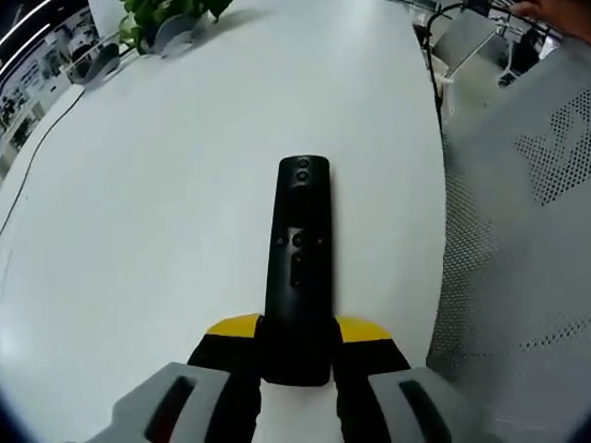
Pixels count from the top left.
Can I get the width of the black remote control in inches? Answer: 1.3
